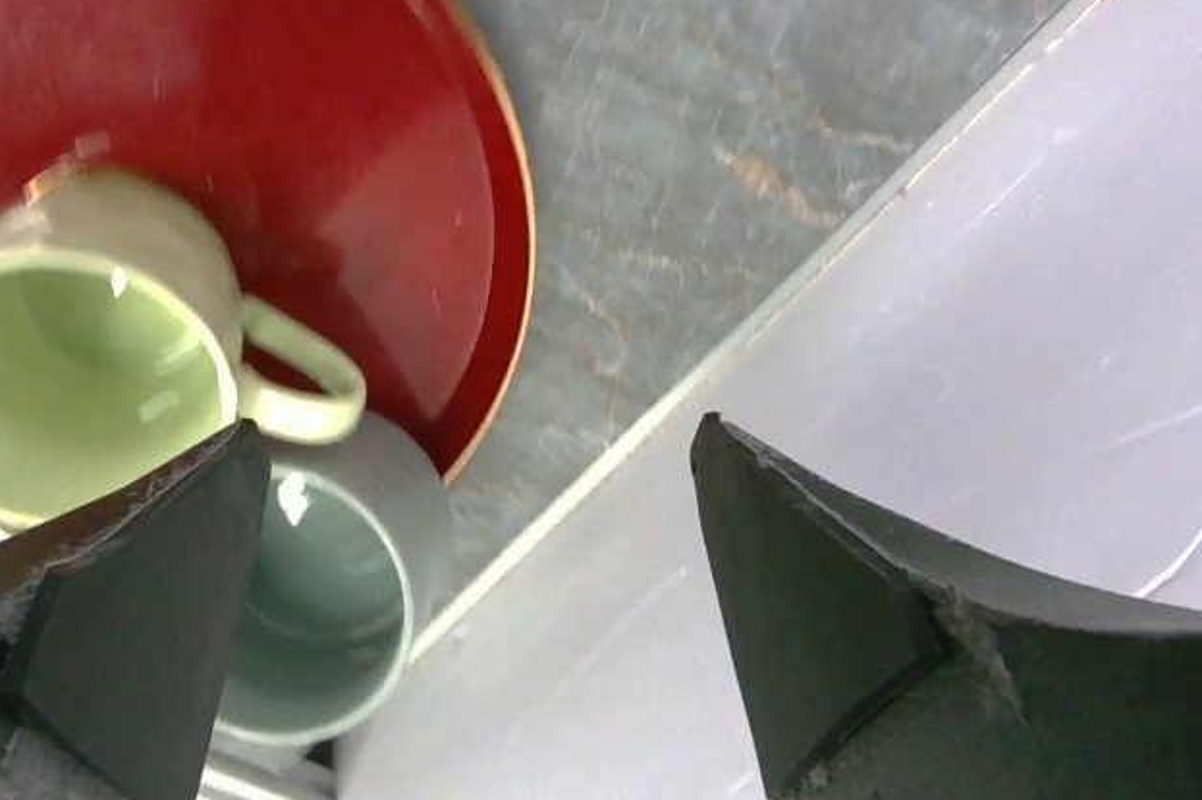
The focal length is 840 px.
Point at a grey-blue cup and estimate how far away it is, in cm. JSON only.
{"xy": [346, 583], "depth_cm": 33.5}
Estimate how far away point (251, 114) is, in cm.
28.9
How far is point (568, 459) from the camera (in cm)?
38.4
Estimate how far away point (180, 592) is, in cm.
10.6
